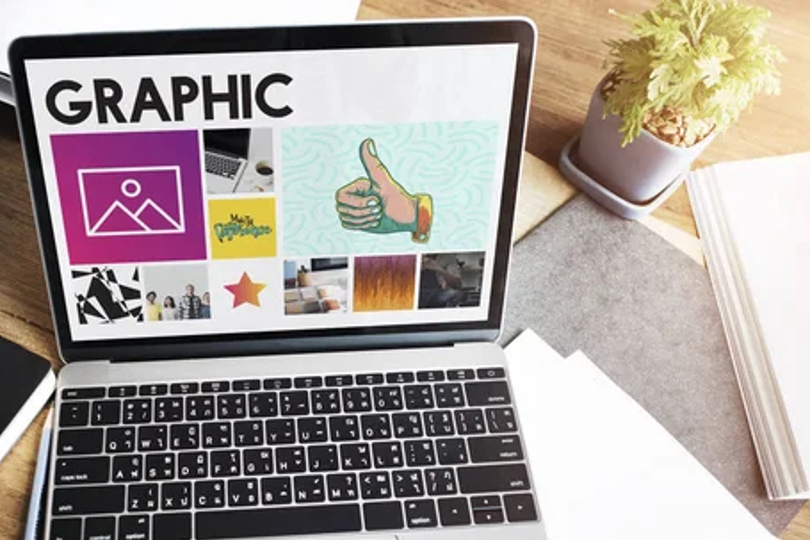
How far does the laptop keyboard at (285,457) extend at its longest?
approx. 0.268 m
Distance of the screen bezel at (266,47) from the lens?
approx. 0.717 m
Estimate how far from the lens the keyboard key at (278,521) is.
approx. 0.736 m
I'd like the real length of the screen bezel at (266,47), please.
approx. 0.270 m
